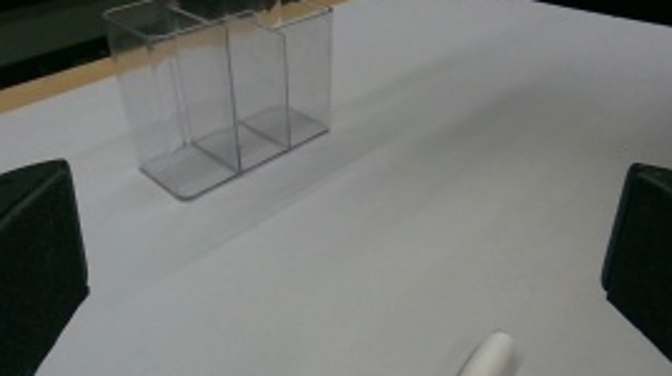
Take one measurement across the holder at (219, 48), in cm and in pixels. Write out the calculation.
True size ≈ 13.1 cm
Edge pixels: (126, 110), (328, 59)
Apparent size = sqrt((328 - 126)^2 + (110 - 59)^2) = 208 px
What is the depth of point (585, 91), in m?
0.435
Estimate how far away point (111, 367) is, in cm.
23.6
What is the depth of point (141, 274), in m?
0.283
